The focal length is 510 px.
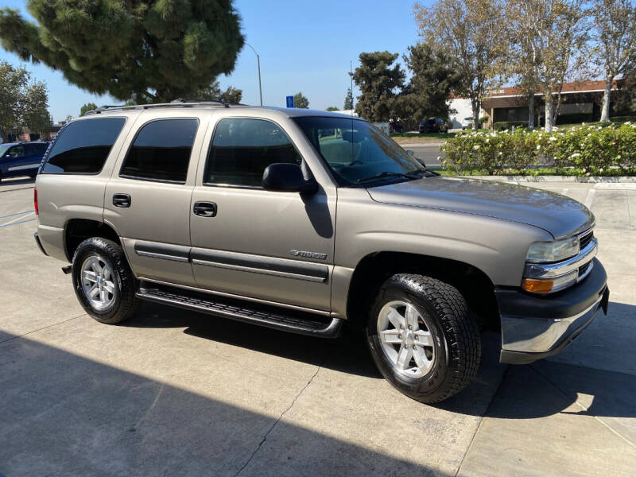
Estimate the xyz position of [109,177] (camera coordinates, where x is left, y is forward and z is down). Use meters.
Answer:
(1.86, 4.58, -0.54)

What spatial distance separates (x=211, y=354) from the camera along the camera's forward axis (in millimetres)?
4188

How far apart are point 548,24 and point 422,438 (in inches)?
1108

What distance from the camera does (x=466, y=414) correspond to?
324cm

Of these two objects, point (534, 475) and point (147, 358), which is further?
point (147, 358)

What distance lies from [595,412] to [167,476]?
258cm

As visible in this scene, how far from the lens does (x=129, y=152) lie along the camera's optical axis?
4.53 metres

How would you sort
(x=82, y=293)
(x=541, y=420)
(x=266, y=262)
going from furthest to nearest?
(x=82, y=293), (x=266, y=262), (x=541, y=420)

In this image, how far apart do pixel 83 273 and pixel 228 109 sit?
2195mm

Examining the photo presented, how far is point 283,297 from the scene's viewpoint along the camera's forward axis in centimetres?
375

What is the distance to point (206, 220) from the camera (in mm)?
3971

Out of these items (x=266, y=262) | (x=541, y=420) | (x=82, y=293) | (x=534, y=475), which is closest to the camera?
(x=534, y=475)

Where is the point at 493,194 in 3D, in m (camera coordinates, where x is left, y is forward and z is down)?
(-1.20, 3.51, -0.30)

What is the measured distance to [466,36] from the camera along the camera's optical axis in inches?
1302

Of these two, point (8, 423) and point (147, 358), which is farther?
point (147, 358)

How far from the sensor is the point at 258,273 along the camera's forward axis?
12.4 ft

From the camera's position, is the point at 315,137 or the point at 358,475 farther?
the point at 315,137

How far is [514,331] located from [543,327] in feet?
0.50

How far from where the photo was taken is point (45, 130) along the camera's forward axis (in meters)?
51.8

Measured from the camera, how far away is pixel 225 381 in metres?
3.70

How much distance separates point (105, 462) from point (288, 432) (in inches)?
40.1

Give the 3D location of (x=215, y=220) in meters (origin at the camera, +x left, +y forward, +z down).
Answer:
(0.78, 3.92, -0.14)

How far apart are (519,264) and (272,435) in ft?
5.69
